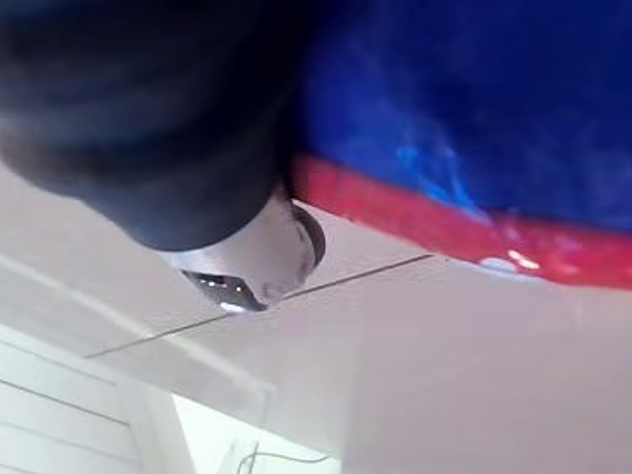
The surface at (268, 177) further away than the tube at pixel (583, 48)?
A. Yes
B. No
A
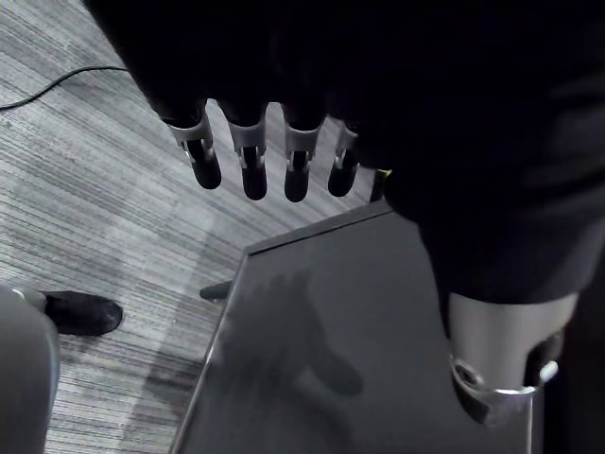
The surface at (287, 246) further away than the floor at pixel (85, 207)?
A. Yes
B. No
B
